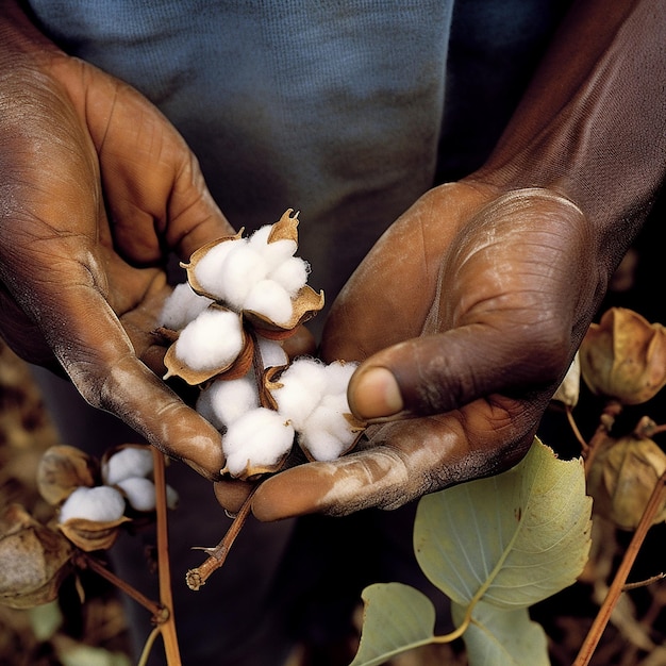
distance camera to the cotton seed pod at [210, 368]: 41.4 centimetres
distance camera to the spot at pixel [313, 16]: 49.2 centimetres
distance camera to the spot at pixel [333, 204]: 57.3 centimetres
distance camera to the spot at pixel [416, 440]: 41.5 centimetres
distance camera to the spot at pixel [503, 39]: 55.6 centimetres
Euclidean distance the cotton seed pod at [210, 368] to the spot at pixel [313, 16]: 17.0 centimetres
